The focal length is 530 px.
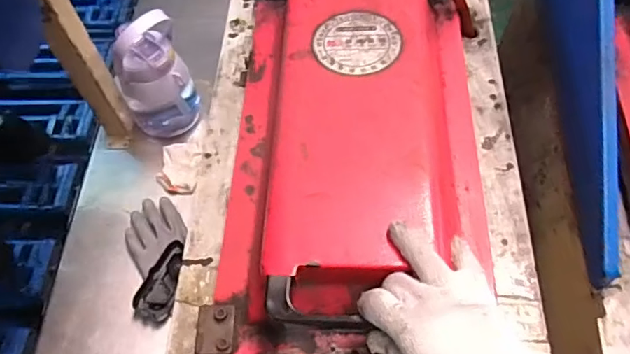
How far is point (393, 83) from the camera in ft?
1.850

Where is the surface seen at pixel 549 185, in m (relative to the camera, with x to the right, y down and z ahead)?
(0.311, 0.012, 0.711)

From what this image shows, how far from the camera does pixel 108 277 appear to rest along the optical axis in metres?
0.766

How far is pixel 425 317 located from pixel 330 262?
0.098 m

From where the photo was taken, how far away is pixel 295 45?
1.980 ft

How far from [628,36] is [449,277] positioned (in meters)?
0.484

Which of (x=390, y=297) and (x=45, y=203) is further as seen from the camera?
(x=45, y=203)

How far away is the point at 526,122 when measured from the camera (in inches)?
32.00

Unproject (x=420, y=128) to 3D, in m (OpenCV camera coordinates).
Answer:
(0.107, -0.049, 0.542)

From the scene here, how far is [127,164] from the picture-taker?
0.875 m

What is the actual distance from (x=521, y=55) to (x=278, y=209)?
561 millimetres

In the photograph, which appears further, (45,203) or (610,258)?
(45,203)

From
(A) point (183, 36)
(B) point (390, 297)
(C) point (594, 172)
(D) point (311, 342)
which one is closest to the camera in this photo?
(B) point (390, 297)

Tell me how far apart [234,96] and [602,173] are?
0.465 metres

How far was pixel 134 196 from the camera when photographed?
830 millimetres

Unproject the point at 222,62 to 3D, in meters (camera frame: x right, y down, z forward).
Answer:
(-0.134, -0.167, 0.777)

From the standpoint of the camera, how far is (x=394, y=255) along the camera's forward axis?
460 mm

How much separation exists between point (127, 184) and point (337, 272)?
0.505m

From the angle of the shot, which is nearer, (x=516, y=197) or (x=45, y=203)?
(x=516, y=197)

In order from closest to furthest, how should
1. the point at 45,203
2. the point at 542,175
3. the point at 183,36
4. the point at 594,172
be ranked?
the point at 594,172
the point at 542,175
the point at 45,203
the point at 183,36

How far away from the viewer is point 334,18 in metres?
0.618

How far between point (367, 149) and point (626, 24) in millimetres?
440

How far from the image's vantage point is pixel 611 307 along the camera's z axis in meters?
0.565
